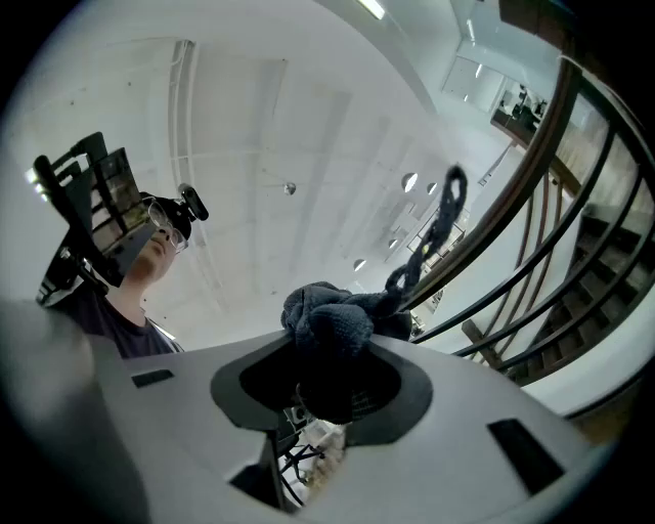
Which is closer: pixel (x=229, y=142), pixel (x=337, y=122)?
Pixel (x=229, y=142).
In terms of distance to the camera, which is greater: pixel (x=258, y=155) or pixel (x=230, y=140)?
Pixel (x=258, y=155).
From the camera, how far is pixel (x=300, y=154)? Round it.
About 2.4 m.
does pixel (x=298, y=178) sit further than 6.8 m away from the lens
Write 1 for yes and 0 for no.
0
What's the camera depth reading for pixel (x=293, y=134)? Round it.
About 2.1 m.
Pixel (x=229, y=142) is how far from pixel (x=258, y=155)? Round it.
About 0.5 m.
